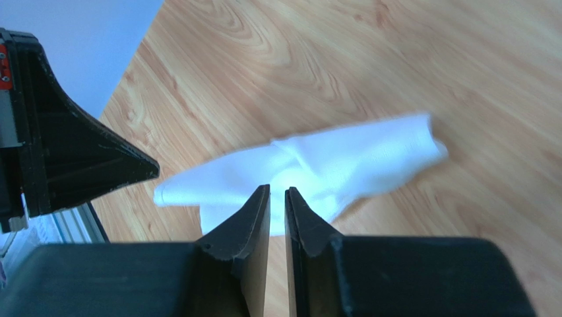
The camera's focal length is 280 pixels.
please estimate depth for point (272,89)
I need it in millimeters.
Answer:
311 mm.
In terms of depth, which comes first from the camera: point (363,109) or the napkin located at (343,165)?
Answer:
The napkin located at (343,165).
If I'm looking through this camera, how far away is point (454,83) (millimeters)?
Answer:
227 mm.
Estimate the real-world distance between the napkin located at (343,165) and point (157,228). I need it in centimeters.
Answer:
29.3 cm.
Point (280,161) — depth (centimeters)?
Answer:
26.1 cm.
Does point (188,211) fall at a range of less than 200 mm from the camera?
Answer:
No.
